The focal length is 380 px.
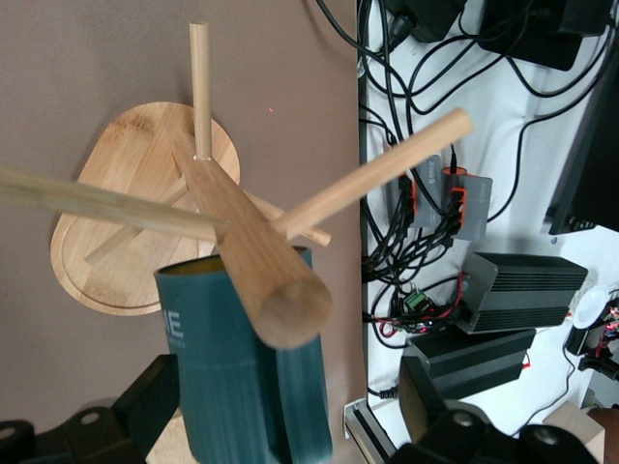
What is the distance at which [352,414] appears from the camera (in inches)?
23.29

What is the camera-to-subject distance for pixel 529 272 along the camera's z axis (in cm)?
57.7

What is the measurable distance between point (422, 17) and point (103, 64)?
303 mm

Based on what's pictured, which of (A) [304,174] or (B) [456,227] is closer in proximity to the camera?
(A) [304,174]

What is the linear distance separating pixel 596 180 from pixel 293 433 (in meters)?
0.479

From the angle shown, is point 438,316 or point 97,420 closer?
point 97,420

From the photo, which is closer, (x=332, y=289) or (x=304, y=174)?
(x=304, y=174)

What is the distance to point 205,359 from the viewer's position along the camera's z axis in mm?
152

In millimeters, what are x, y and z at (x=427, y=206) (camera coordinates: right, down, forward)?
(137, -36, 450)

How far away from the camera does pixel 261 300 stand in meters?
0.102

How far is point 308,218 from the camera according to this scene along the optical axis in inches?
5.44

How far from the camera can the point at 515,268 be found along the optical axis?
56.1cm

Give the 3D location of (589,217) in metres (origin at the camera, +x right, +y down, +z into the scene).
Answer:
(0.339, -0.023, 0.454)

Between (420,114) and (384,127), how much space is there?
0.173 ft

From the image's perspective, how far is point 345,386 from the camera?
572mm

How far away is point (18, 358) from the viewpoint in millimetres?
363

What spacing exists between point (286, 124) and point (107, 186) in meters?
0.178
